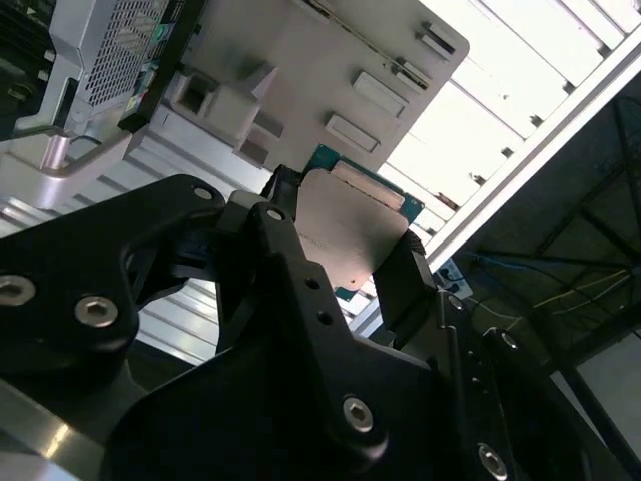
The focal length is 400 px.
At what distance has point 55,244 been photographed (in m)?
0.07

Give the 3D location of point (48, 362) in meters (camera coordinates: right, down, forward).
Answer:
(-0.037, 0.017, 0.054)

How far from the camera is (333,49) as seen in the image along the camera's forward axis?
365 mm

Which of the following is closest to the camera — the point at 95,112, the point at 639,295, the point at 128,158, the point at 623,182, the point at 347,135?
the point at 95,112

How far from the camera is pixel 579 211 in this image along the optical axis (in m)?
1.28

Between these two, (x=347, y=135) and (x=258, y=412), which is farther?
(x=347, y=135)

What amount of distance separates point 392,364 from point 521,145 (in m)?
0.40

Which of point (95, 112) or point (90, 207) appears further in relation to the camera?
point (95, 112)

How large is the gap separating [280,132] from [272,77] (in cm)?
5.2

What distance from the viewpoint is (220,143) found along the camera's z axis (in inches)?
16.59

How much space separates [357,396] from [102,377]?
0.04 metres

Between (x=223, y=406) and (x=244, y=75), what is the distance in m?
0.37

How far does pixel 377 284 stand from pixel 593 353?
4.657ft

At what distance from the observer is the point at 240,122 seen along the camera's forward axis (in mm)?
265

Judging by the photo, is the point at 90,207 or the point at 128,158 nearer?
the point at 90,207

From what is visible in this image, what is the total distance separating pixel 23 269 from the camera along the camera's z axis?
6.3cm

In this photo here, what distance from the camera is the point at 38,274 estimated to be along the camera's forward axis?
0.208 feet

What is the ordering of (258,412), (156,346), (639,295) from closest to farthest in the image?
1. (258,412)
2. (156,346)
3. (639,295)

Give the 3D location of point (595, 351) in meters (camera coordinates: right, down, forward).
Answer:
(0.872, 0.359, 1.237)

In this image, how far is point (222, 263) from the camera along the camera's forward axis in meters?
0.11

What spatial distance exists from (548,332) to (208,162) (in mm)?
1517

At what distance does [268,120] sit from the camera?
393 mm

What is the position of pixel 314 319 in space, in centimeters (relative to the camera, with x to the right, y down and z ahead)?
(-0.1, 1.6, 7.8)
